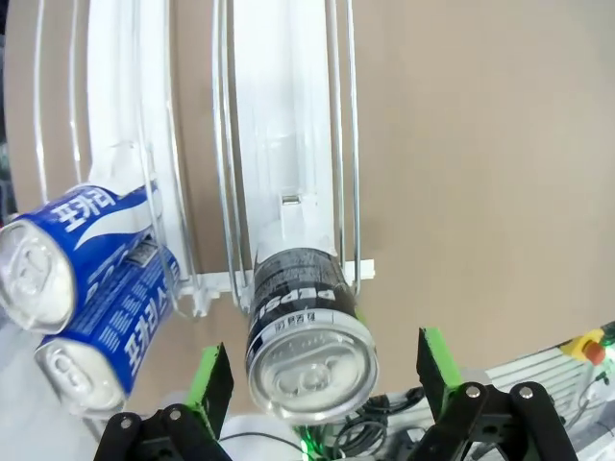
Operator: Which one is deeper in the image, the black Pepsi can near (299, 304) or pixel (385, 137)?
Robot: Pixel (385, 137) is deeper.
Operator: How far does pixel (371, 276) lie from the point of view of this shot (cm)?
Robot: Maybe 28.4 centimetres.
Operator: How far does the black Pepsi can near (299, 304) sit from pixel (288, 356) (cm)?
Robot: The distance is about 2.2 centimetres.
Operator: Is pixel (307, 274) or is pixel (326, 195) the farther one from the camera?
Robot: Pixel (326, 195), I'd say.
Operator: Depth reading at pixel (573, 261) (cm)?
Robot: Its depth is about 31.6 centimetres.
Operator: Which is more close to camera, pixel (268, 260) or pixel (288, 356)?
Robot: Going with pixel (288, 356).
